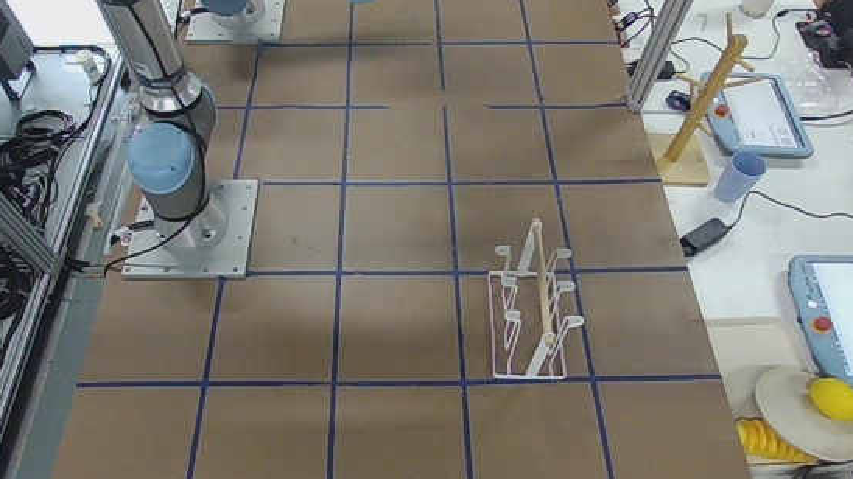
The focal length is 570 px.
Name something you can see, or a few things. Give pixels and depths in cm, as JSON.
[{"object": "blue cup on desk", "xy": [744, 168], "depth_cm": 131.0}, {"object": "white wire cup rack", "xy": [530, 325], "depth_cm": 111.5}, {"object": "black power adapter", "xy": [715, 229], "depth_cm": 130.3}, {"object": "yellow lemon", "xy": [835, 397], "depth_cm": 104.2}, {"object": "cream plate", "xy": [785, 400], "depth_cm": 108.8}, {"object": "yellow spiral toy", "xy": [757, 439], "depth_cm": 104.2}]
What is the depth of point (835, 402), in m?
1.04
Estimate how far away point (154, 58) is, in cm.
97.9
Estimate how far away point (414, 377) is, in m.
1.07
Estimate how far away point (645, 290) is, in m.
1.15
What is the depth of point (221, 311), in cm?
114.0
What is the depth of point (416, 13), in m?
1.61
